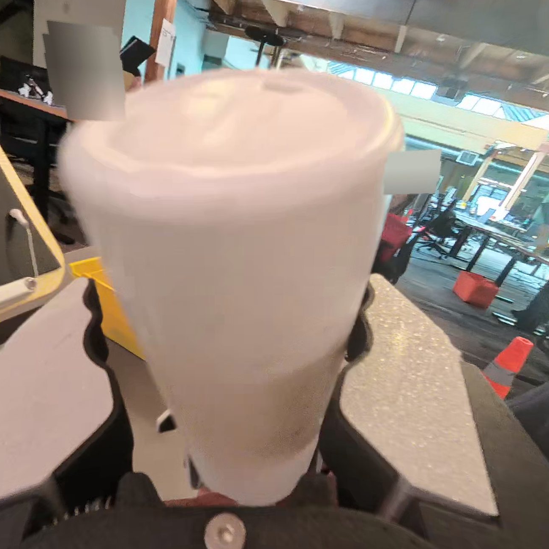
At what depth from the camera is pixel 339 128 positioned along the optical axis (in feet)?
0.23

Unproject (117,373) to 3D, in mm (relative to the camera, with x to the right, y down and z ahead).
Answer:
(-237, 148, 471)

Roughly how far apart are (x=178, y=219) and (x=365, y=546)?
0.183 feet

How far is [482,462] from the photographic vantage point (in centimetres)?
6.6

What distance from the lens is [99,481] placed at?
62mm

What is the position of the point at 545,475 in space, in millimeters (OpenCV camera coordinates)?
(47, 36, 65)

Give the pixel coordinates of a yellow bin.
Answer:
(107, 310)

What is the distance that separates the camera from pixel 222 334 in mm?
74

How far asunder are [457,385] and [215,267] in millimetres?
62

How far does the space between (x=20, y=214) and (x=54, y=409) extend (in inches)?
14.41

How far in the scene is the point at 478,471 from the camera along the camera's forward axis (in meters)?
0.06

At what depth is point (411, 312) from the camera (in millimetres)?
106

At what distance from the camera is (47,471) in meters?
0.05

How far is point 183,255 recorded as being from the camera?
59 mm
